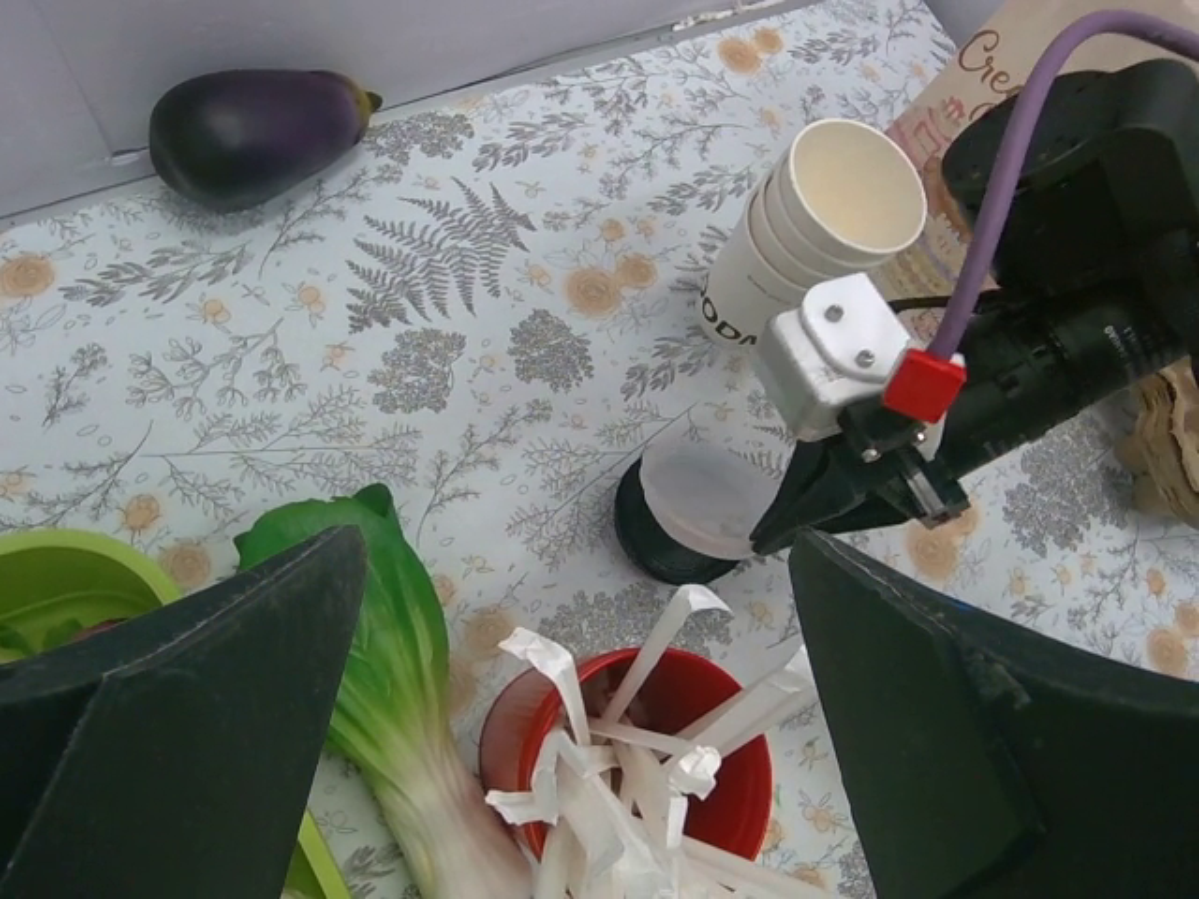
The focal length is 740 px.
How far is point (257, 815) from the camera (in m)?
0.102
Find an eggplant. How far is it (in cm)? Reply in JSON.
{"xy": [238, 135], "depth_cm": 42.7}
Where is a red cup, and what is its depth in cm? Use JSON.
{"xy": [684, 688], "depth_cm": 33.9}
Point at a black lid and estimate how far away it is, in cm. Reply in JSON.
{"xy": [647, 544], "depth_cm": 45.3}
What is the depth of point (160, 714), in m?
0.079
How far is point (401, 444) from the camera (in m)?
0.463
